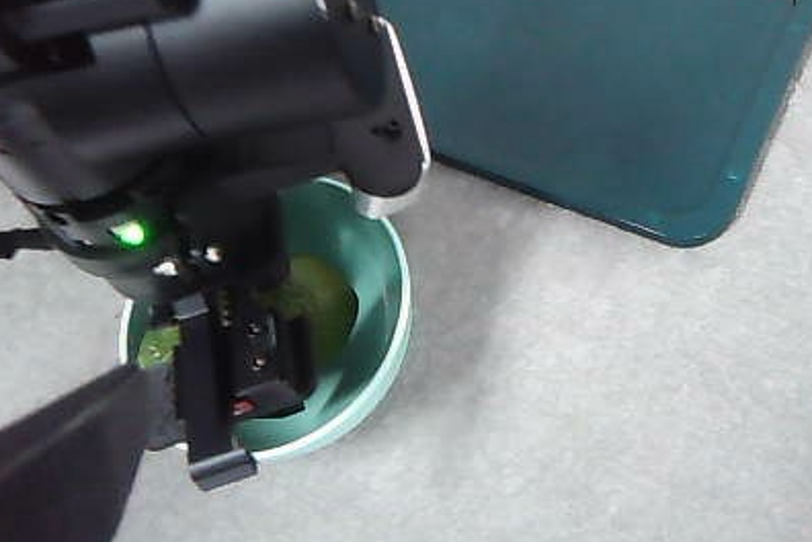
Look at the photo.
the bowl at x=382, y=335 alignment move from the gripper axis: 1.8 inches to the left; 5.2 inches down
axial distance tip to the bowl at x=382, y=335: 9.0 inches
